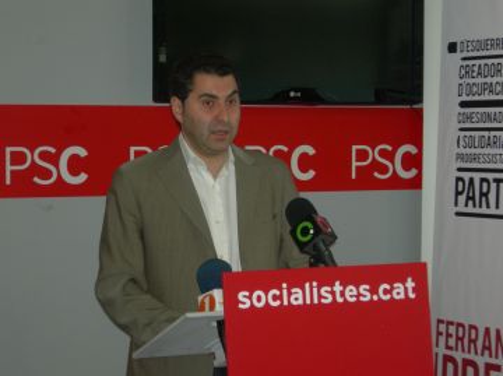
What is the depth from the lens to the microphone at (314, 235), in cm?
246.0
